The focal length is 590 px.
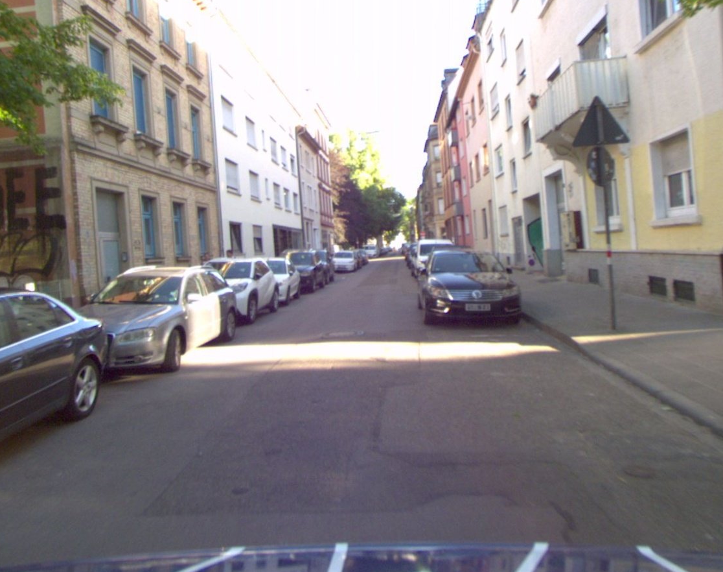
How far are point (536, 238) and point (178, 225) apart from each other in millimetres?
13284

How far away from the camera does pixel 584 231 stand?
15.6 m

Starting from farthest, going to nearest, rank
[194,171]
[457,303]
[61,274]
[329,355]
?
1. [194,171]
2. [61,274]
3. [457,303]
4. [329,355]

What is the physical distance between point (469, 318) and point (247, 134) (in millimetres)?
20870

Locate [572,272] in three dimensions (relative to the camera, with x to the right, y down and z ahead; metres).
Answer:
(5.80, -0.39, 16.60)

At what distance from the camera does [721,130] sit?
873 cm

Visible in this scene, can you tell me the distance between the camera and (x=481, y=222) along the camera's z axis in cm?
3472

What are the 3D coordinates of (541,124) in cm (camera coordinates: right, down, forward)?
(450, -408, 1480)

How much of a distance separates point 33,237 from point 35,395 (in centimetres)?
888

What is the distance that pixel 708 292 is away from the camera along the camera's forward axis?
928cm

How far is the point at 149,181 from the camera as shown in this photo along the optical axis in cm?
1677

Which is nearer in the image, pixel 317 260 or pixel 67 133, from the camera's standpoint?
pixel 67 133

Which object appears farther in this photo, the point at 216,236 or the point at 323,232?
the point at 323,232

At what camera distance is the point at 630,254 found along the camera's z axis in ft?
40.9

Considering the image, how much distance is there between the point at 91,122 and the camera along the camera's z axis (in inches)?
534

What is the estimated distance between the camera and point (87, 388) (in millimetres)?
6268

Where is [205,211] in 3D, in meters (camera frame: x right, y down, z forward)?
(-5.98, -2.84, 21.96)

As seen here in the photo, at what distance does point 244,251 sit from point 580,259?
1584 centimetres

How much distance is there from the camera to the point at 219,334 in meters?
10.2

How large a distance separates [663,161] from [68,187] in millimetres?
12282

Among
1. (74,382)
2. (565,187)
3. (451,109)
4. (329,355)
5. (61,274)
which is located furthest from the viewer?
(451,109)

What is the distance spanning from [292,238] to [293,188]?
361 centimetres
